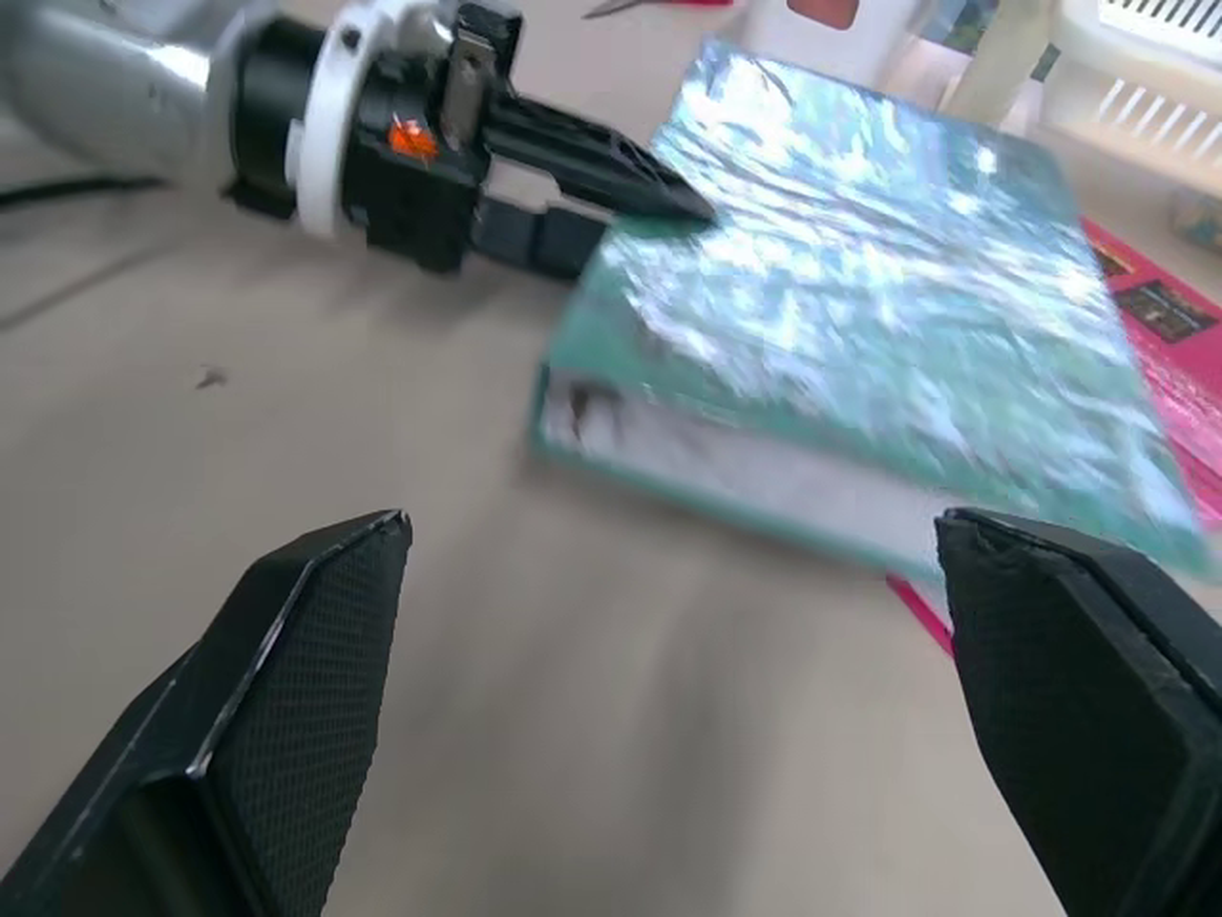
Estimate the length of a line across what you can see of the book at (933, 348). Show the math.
Actual size ≈ 15.4 cm
Edge pixels: (604, 241), (1160, 423)
Apparent size = √((1160 - 604)² + (423 - 241)²) = 585 px
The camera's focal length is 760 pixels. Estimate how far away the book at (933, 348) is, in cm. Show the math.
Depth = focal length · actual size / apparent size = 760 · 15.4 / 585 = 20.0 cm
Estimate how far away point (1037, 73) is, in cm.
41.8
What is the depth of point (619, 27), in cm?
44.8
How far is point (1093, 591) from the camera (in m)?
0.071
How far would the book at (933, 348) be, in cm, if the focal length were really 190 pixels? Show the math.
Depth = focal length · actual size / apparent size = 190 · 15.4 / 585 = 5.0 cm
